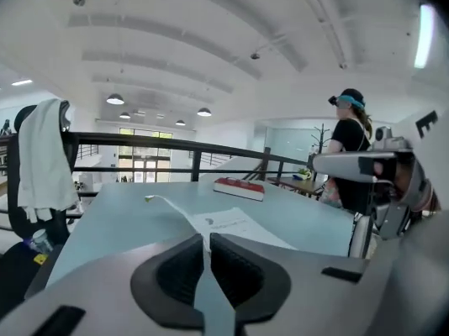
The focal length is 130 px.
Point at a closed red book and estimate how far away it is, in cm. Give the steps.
Pixel: (240, 187)
Endpoints: (214, 182), (264, 193)
Span in pixels = √((264 − 214)² + (193 − 182)²) = 51 px
True span ≈ 27.3 cm
Distance from the camera = focal length × true span / span in pixels = 130 × 27.3 / 51 = 69.6 cm
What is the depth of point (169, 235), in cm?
30.4
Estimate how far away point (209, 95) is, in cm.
530.0
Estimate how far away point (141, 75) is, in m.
3.634
